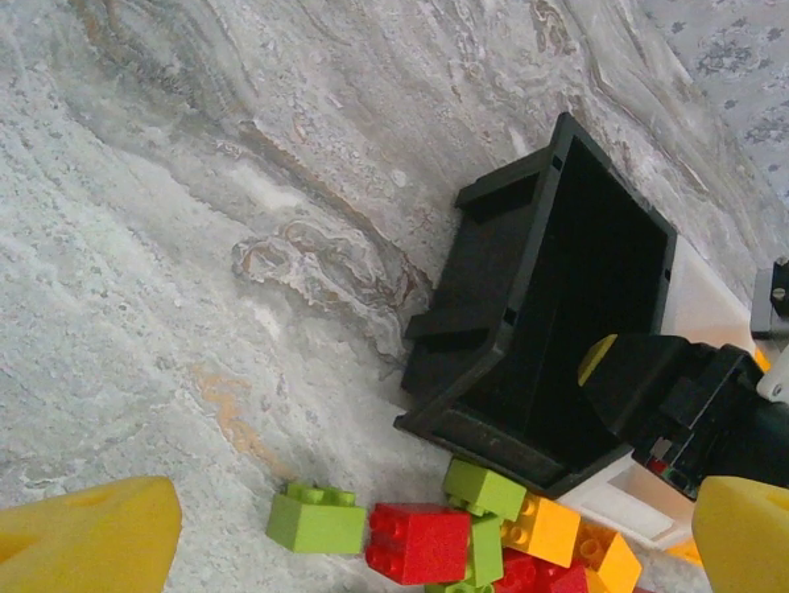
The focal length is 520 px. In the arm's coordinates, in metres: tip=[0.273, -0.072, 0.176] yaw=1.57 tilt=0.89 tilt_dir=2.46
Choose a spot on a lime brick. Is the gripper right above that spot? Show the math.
Lime brick: pixel (312, 521)
Spot straight below the gripper: (202, 452)
Error right in the picture ≈ 0.038 m
Error up in the picture ≈ -0.028 m
Picture right, in the arm's axes = (cos(yaw), sin(yaw)) = (cos(1.57), sin(1.57)) = (0.001, 1.000)
Picture up, in the arm's axes = (-sin(yaw), cos(yaw)) = (-1.000, 0.001)
Move = error right · picture right + error up · picture up = 0.038 · (0.001, 1.000) + (-0.028) · (-1.000, 0.001) = (0.028, 0.038) m
New position = tip + move = (0.273, -0.072) + (0.028, 0.038) = (0.301, -0.034) m
Length of the move = √(0.028² + 0.038²) = 0.047 m
Lined up (within 0.02 m)? 0.047 ≥ 0.02, so no
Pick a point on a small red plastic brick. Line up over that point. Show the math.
Small red plastic brick: pixel (417, 547)
Spot straight below the gripper: (202, 452)
Error right in the picture ≈ 0.092 m
Error up in the picture ≈ -0.045 m
Picture right, in the arm's axes = (cos(yaw), sin(yaw)) = (cos(1.57), sin(1.57)) = (0.001, 1.000)
Picture up, in the arm's axes = (-sin(yaw), cos(yaw)) = (-1.000, 0.001)
Move = error right · picture right + error up · picture up = 0.092 · (0.001, 1.000) + (-0.045) · (-1.000, 0.001) = (0.045, 0.092) m
New position = tip + move = (0.273, -0.072) + (0.045, 0.092) = (0.318, 0.020) m
Length of the move = √(0.045² + 0.092²) = 0.102 m
Lined up before the move (within 0.02 m)? 0.102 ≥ 0.02, so no
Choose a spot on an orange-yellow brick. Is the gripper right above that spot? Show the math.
Orange-yellow brick: pixel (544, 531)
Spot straight below the gripper: (202, 452)
Error right in the picture ≈ 0.181 m
Error up in the picture ≈ -0.050 m
Picture right, in the arm's axes = (cos(yaw), sin(yaw)) = (cos(1.57), sin(1.57)) = (0.001, 1.000)
Picture up, in the arm's axes = (-sin(yaw), cos(yaw)) = (-1.000, 0.001)
Move = error right · picture right + error up · picture up = 0.181 · (0.001, 1.000) + (-0.050) · (-1.000, 0.001) = (0.050, 0.181) m
New position = tip + move = (0.273, -0.072) + (0.050, 0.181) = (0.323, 0.109) m
Length of the move = √(0.050² + 0.181²) = 0.188 m
Lined up (within 0.02 m)? 0.188 ≥ 0.02, so no
